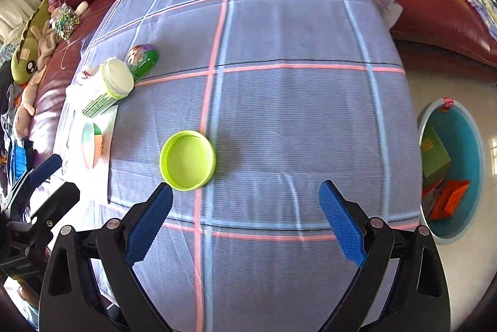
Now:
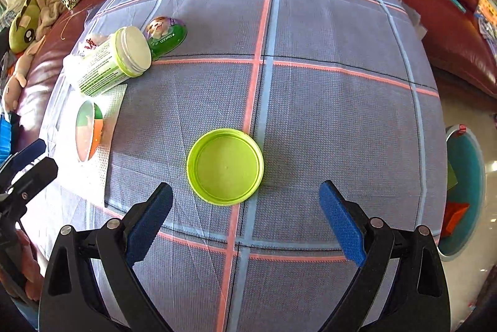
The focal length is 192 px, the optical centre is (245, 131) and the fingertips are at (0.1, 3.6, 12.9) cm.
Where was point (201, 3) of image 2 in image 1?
[170, 27]
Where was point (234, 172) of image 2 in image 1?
[194, 164]
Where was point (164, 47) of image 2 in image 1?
[142, 71]
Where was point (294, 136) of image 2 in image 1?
[240, 130]
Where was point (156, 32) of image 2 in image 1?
[134, 60]
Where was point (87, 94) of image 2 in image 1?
[88, 116]
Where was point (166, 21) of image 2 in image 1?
[140, 49]
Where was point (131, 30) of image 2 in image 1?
[115, 62]
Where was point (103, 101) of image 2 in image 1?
[101, 120]
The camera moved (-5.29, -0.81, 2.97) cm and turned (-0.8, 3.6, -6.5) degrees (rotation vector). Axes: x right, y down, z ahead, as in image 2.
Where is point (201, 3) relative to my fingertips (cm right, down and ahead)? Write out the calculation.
Same point in image 1: (170, 27)
Lens distortion: too large to triangulate
Estimated depth ≈ 20.5 cm
Right of the camera ≈ -5.8 cm
Down from the camera ≈ -16.7 cm
From the fingertips = (right, down, depth) - fingertips = (-5.8, -16.7, 20.5) - (0.1, 3.6, 12.9) = (-5.9, -20.3, 7.6) cm
Between the fingers? no
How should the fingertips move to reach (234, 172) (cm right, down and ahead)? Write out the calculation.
Same point in image 1: (194, 164)
Lens distortion: small
Without the rotation = (194, 164) rotated by (0.8, -3.6, 6.5) degrees = (178, 155)
Parallax in x = 178 - 234 = -56 px
Pixels from centre = 178 - 245 = -67 px
Depth = (focal length · move right - pixels from centre · move ahead) / parallax = (192 · (-5.29) - (-67) · 2.97) / (-56) = (-1015.68 - (-198.99)) / (-56) = -816.69 / (-56) = 14.6 cm
Right of the camera = (x - centre x) · depth / focal length = (234 - 245) · 14.6 / 192 = -0.8 cm
Down from the camera = (y - centre y) · depth / focal length = (172 - 131) · 14.6 / 192 = 3.1 cm
From the fingertips = (right, down, depth) - fingertips = (-0.8, 3.1, 14.6) - (0.1, 3.6, 12.9) = (-0.9, -0.5, 1.7) cm
Between the fingers? no
